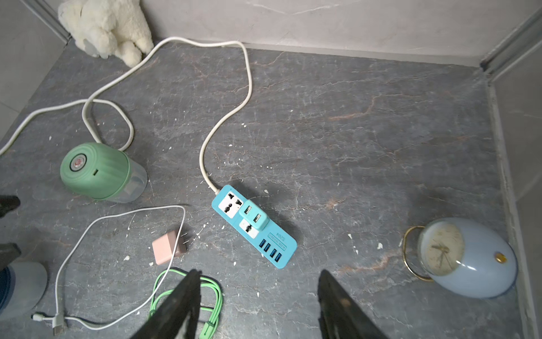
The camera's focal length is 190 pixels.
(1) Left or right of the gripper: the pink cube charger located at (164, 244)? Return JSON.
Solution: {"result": "left"}
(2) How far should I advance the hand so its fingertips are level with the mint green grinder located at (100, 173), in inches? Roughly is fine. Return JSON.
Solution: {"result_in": 8}
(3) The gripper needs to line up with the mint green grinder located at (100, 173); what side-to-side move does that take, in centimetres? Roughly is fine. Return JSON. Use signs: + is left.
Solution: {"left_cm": 25}
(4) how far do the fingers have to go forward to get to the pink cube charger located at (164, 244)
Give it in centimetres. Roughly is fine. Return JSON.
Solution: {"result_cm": 18}
